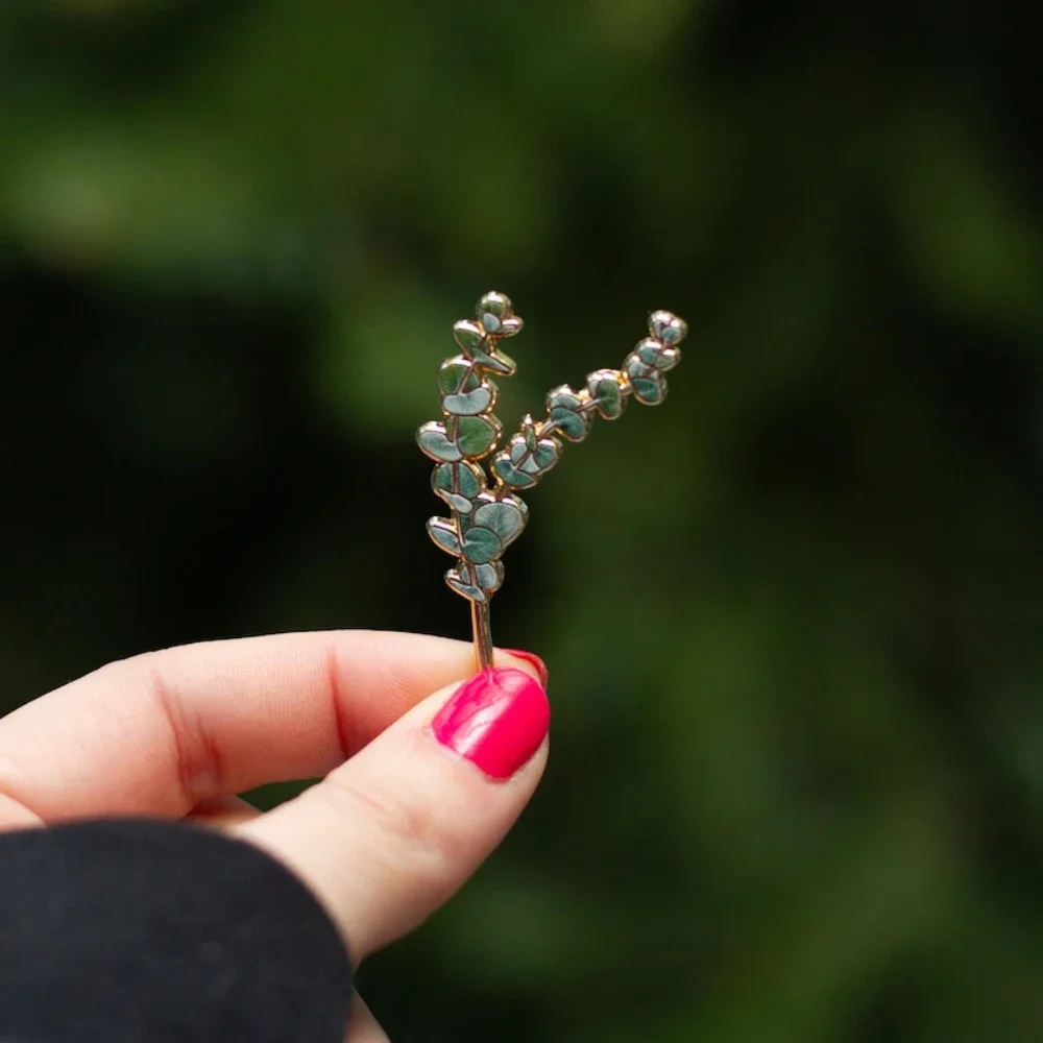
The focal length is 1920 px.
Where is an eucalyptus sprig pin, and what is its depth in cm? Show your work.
Position in the image: (523, 450)
Edges: (447, 581), (654, 312)
Apparent size = √((654 - 447)² + (581 - 312)²) = 339 px
Actual size ≈ 3.6 cm
Distance = focal length · actual size / apparent size = 1920 · 3.6 / 339 = 20.4 cm
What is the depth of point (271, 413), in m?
0.249
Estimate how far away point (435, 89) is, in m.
0.229
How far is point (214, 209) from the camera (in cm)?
22.2
